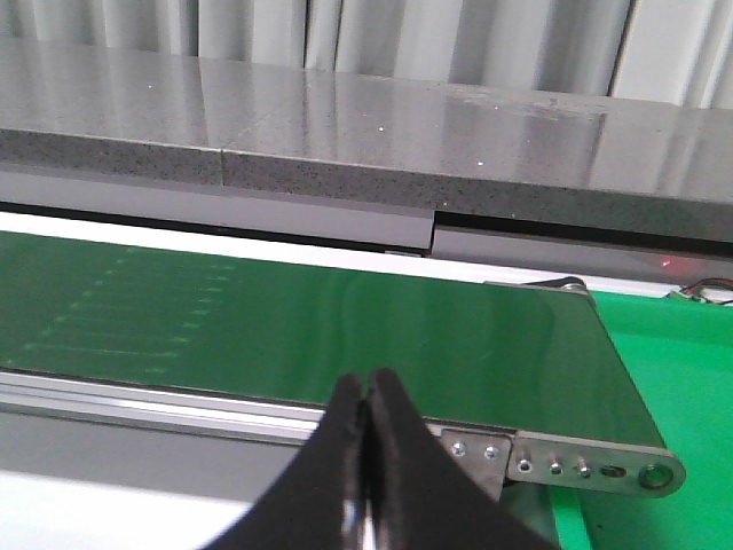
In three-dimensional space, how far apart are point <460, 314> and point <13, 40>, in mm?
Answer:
approximately 1161 millimetres
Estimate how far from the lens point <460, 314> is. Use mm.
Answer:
approximately 373 millimetres
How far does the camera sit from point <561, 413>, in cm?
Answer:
approximately 29.2 centimetres
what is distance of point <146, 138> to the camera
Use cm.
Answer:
approximately 60.7 centimetres
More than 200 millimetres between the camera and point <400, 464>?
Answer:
nope
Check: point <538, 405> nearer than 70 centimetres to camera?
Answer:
yep
